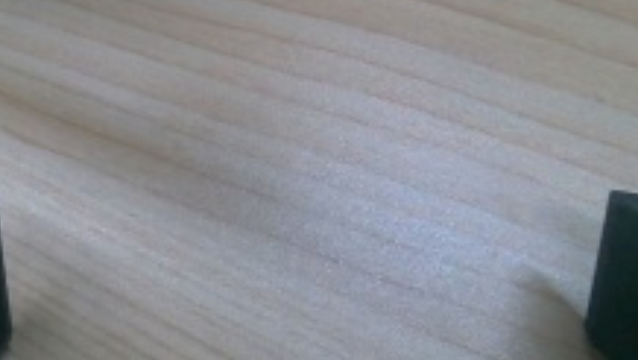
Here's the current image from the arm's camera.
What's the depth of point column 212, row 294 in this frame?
0.099 metres
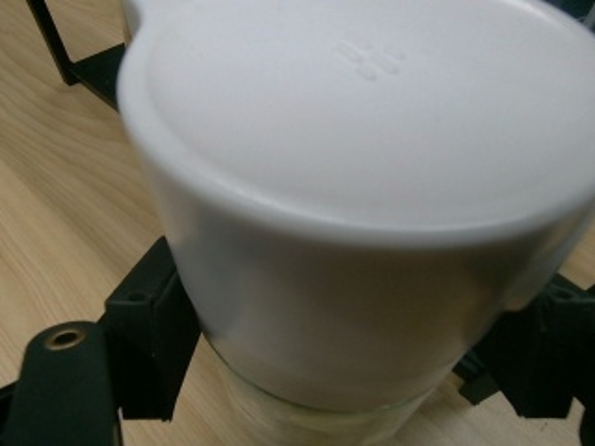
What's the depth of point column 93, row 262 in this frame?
0.242 metres
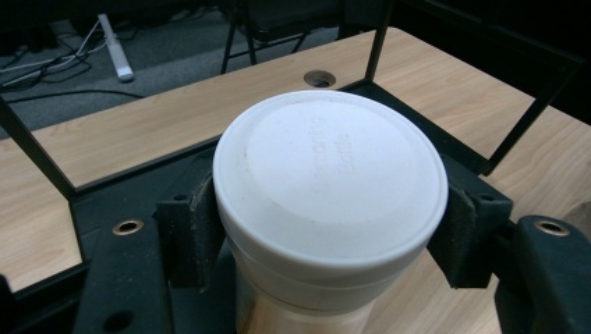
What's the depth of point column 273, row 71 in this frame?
0.472 metres
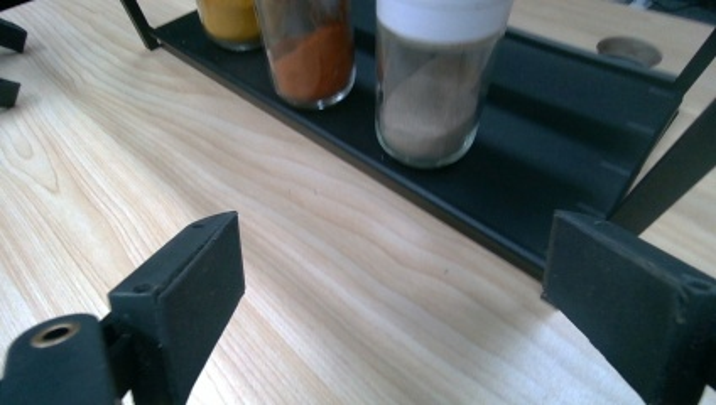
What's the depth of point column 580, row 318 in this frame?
0.082 metres
